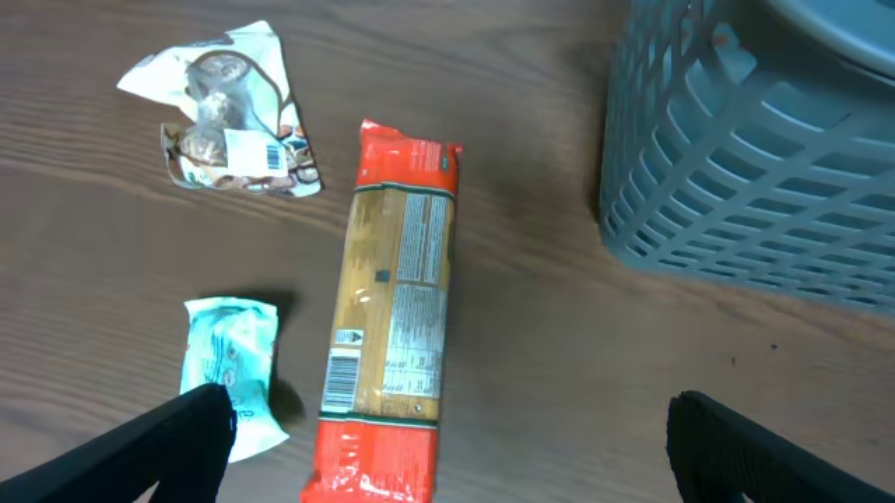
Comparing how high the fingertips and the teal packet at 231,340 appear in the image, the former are lower.
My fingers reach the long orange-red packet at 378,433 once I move 1.9 in to the left, 6.9 in down and 6.0 in forward.
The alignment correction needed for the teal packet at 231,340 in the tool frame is 6.1 in to the left and 5.0 in down.
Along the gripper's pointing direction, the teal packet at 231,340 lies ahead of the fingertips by 7.5 in.
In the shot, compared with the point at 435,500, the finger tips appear higher.
